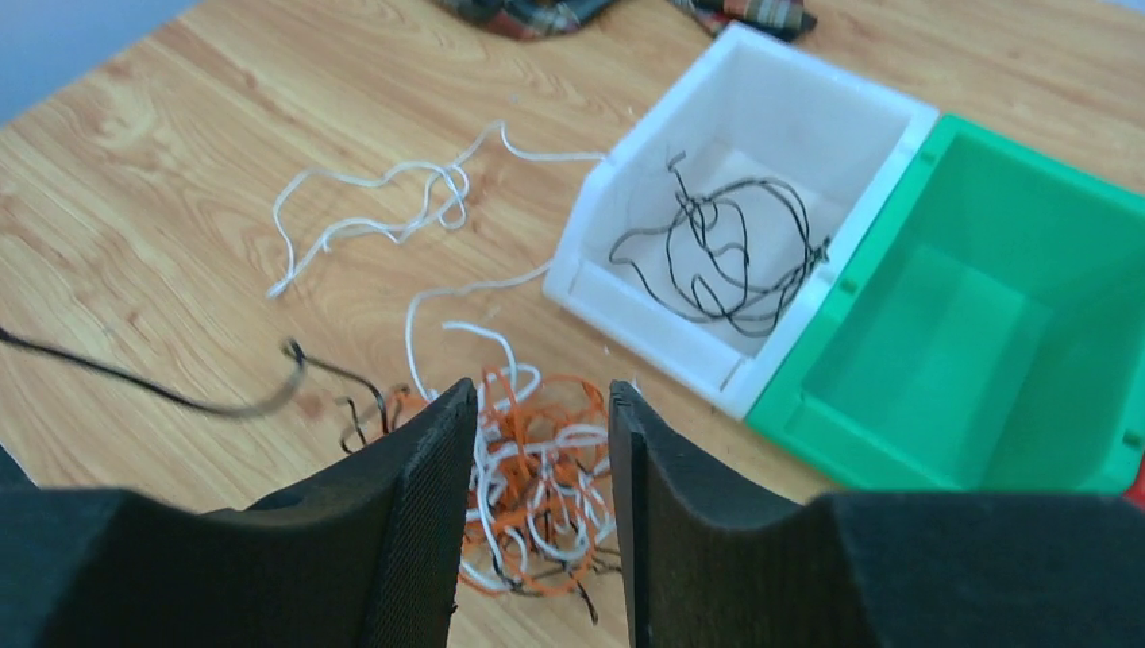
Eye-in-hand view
Operator: Let's figure out how wide the white bin at (764,114) is. I need it in meters.
Robot: 0.119
Operator: What's the span of the white bin at (764,114) along its longest direction, in meters?
Robot: 0.186
Operator: How far apart, point to point, are the white bin at (764,114) and the green bin at (956,384), in meters?
Robot: 0.184
Operator: Camera-to-plaid cloth at (531,26) range, in meters?
Robot: 0.432
